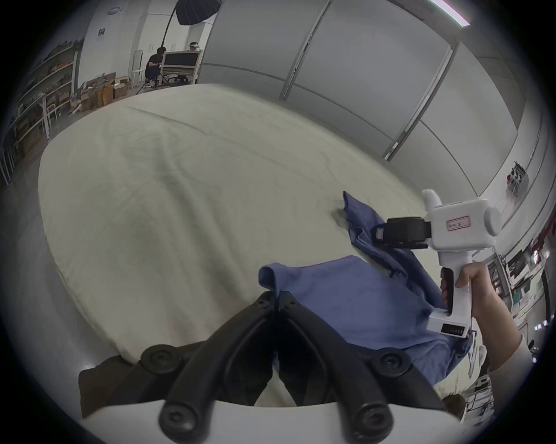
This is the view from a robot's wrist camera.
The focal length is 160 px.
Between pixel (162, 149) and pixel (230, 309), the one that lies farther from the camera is pixel (162, 149).
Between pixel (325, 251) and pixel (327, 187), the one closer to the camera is pixel (325, 251).
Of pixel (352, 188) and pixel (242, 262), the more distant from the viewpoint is pixel (352, 188).
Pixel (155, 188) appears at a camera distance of 16.7cm.
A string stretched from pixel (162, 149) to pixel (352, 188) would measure 38.4cm.
